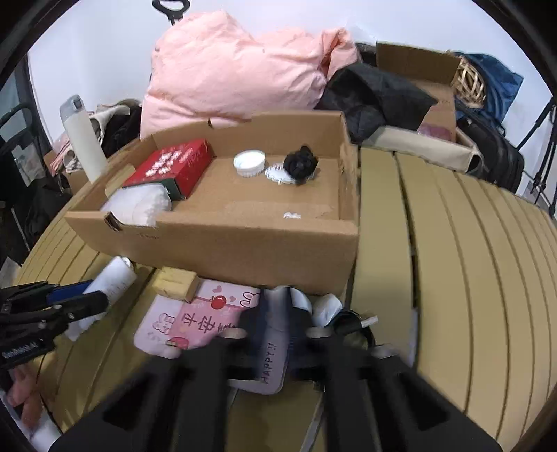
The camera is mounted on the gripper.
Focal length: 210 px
I'd like the distance from the camera to the red box. I need it in centimeters.
25.0
Compare the pink notebook with the white jar lid: which one is closer to the camera?
pink notebook
Looking at this photo, is the white packet or the cardboard tray farther from where the picture was taken?
white packet
